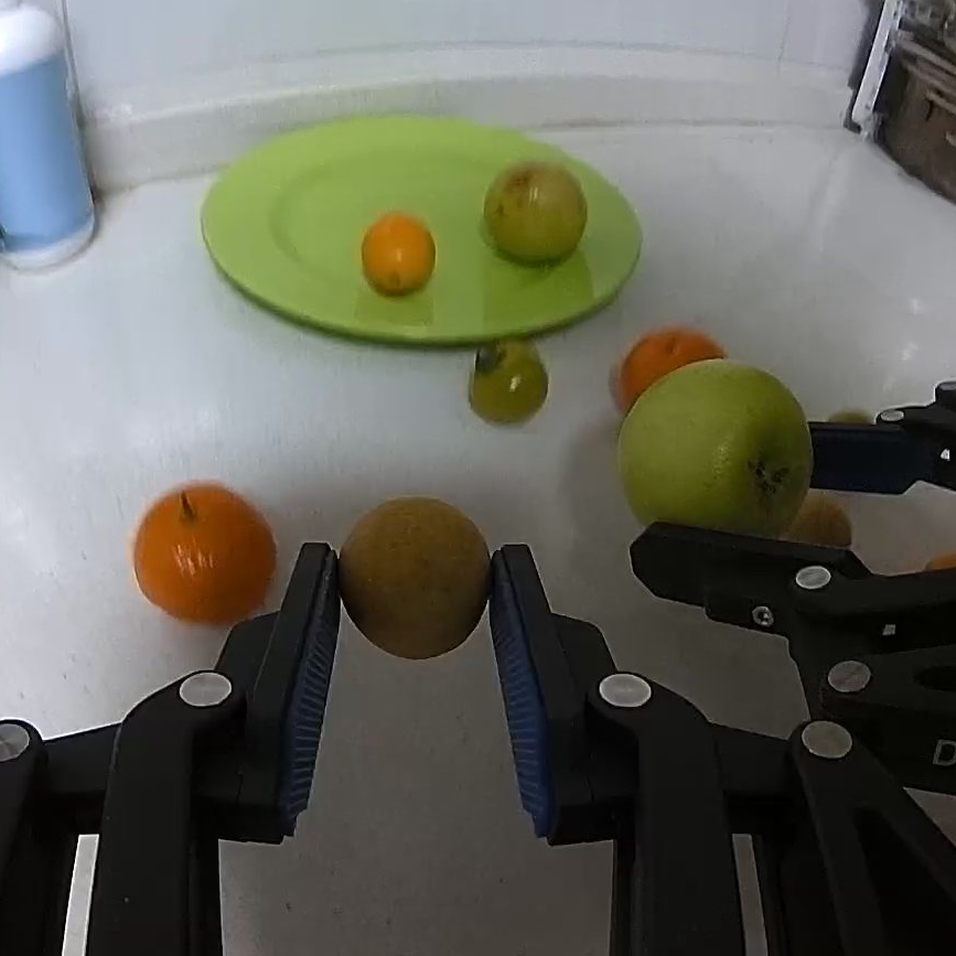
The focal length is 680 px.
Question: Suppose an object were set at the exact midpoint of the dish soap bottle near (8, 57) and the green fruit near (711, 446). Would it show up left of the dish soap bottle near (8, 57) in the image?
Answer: No

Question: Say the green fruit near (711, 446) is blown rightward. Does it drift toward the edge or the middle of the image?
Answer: The edge

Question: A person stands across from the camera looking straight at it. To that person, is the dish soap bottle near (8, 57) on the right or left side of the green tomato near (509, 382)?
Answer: Right

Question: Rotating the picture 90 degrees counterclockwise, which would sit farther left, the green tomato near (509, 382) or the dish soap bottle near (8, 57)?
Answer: The dish soap bottle

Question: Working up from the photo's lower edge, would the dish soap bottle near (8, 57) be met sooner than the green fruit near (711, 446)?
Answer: No

